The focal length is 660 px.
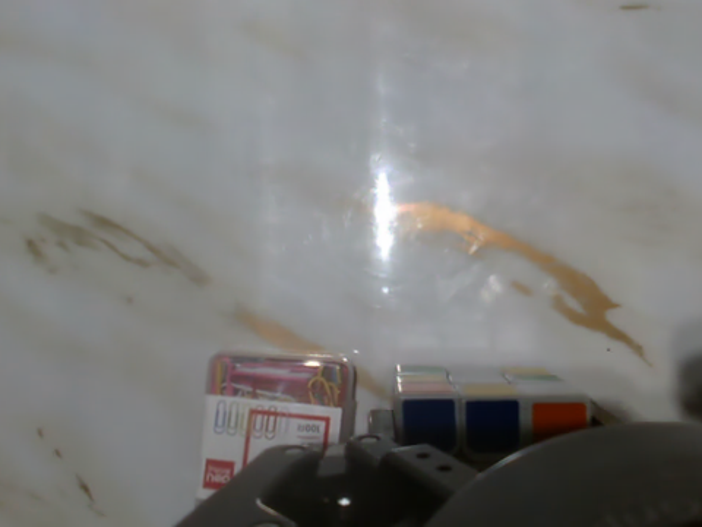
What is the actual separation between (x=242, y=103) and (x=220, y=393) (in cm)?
11.4

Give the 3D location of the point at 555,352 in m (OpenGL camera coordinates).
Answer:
(0.078, -0.034, -0.251)

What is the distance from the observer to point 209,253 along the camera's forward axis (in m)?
0.262

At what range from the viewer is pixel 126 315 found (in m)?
0.262

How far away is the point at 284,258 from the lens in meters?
0.260

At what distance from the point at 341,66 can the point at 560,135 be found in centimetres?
9.1

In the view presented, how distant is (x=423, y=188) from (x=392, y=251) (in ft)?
0.090

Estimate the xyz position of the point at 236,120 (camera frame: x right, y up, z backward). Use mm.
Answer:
(-46, 57, -265)

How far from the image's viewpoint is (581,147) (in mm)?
256

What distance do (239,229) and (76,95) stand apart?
0.085m

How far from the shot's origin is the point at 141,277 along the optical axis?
26.3 centimetres

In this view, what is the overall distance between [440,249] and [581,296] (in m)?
0.056

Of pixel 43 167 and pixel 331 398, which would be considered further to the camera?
pixel 43 167

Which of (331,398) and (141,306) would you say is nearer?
(331,398)

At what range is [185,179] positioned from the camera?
0.265 meters

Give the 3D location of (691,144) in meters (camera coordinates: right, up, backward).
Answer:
(0.131, 0.046, -0.253)

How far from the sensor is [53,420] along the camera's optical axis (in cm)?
26.1

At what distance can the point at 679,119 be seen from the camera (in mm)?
254

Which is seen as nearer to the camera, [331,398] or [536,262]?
[331,398]

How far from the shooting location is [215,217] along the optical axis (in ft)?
0.863

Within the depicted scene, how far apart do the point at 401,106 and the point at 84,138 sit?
127 mm
